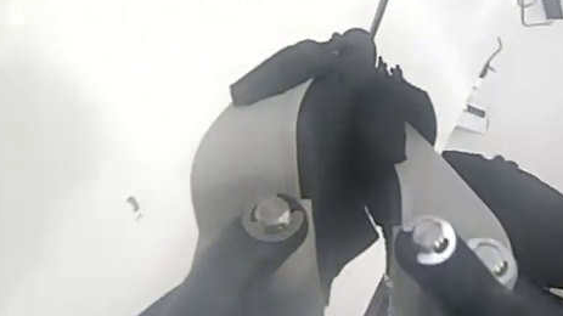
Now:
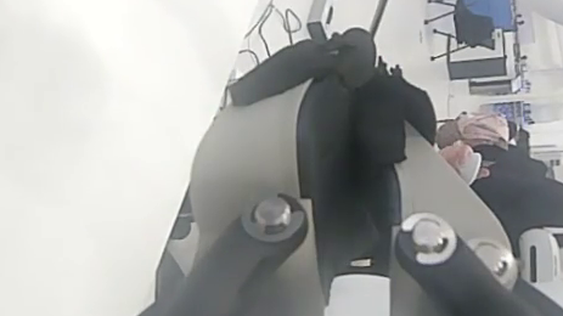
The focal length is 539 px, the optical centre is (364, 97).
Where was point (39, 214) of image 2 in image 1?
hidden
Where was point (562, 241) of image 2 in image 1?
out of view
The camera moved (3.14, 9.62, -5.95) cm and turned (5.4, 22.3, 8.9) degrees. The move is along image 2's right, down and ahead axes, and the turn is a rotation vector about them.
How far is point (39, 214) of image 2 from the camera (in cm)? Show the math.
Match in image 1: hidden, so can't triangulate
Depth by eye: about 31.3 cm
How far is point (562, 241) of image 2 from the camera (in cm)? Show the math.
Match in image 1: out of view, so can't triangulate
Depth by eye: about 123.0 cm
